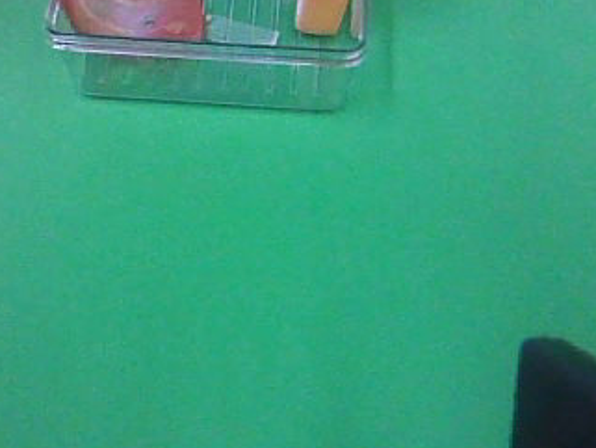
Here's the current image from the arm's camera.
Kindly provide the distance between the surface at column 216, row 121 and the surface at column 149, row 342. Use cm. That's roughly 10.3 centimetres.
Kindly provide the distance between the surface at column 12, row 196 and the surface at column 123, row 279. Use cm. That's roughly 6.2 centimetres.
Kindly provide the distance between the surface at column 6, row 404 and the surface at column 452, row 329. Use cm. That's roughly 17.0 centimetres.
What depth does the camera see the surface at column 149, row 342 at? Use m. Its depth is about 0.355 metres.
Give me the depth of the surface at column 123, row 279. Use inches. 14.4 inches, roughly.
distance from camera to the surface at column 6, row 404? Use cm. Close to 34.1 centimetres.
